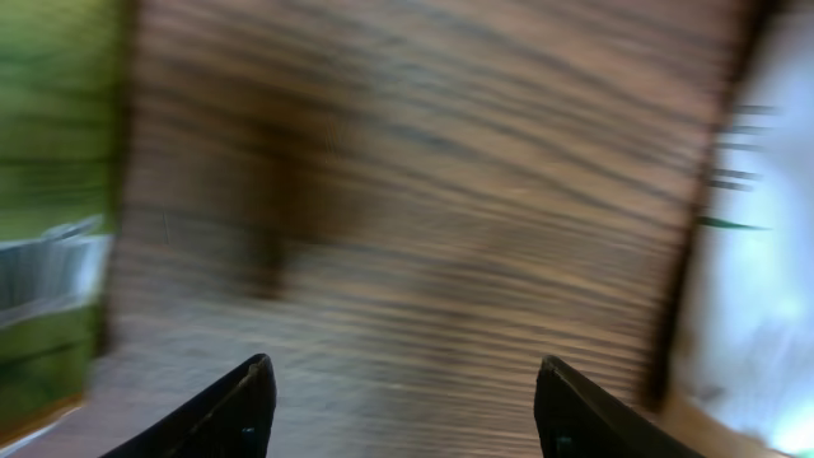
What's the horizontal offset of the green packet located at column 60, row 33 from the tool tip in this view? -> 60 mm left
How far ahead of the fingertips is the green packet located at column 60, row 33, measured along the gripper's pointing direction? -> 7 mm
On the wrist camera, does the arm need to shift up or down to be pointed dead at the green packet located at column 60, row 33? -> up
